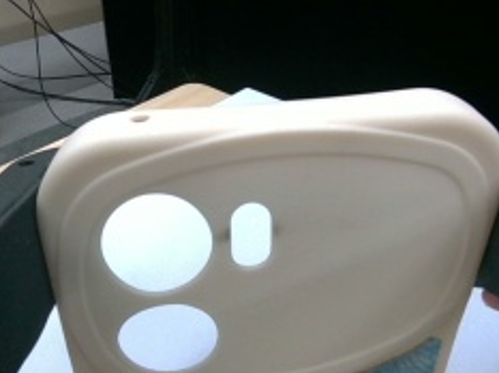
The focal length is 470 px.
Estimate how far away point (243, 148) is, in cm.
7.6
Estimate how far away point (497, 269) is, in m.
0.088
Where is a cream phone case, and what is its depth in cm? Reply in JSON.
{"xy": [330, 299], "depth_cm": 8.9}
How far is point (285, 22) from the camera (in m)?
1.198
